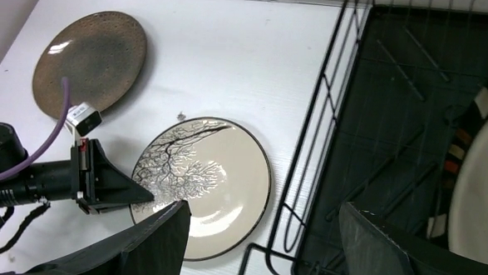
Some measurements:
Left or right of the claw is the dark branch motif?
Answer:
Left.
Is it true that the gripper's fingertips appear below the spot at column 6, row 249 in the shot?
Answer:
No.
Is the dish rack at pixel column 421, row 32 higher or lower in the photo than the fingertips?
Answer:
Higher.
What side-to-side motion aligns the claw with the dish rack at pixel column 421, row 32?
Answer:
22.7 cm to the right.
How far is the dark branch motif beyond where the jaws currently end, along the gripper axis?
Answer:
23.9 cm.
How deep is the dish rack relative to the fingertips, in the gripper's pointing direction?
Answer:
37.0 cm.
